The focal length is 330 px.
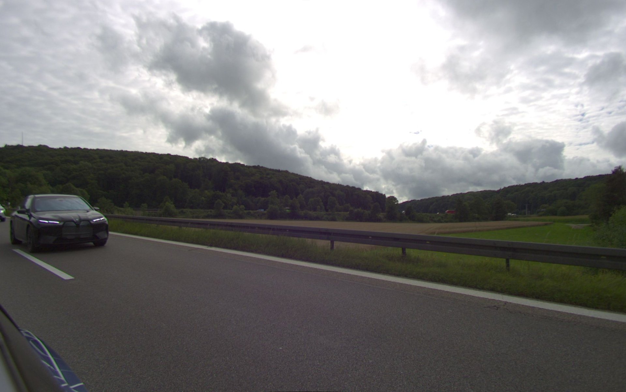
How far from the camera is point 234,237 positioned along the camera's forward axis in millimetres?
9967

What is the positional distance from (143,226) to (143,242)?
3387 millimetres

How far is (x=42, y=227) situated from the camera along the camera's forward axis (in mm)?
10945

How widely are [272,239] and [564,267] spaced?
6.52 m

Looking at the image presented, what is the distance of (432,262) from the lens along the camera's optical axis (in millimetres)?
36336

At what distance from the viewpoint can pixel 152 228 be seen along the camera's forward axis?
13.9 meters

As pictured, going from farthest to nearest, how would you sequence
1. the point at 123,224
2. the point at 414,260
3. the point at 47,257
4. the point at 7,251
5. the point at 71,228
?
the point at 414,260 → the point at 123,224 → the point at 71,228 → the point at 7,251 → the point at 47,257

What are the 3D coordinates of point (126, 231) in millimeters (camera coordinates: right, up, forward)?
(-8320, -1642, 14897)

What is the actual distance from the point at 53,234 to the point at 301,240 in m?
9.08

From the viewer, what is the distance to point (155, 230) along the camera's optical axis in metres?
13.6

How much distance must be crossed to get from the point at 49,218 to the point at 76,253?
9.77 ft

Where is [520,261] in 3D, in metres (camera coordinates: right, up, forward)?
(3.89, -1.19, 5.96)

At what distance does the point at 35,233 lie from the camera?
1101 cm

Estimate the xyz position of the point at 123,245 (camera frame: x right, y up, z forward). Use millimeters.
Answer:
(-6183, -1648, 10872)

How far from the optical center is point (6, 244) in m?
11.5

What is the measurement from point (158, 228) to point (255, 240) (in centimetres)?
669

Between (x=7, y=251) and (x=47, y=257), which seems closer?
(x=47, y=257)

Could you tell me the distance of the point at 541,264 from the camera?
18.6ft

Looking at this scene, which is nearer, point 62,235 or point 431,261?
point 62,235

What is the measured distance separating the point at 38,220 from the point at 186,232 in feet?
15.7

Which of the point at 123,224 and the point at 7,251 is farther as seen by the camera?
the point at 123,224

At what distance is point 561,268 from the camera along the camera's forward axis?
5.45m

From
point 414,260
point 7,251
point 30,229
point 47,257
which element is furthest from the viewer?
point 414,260
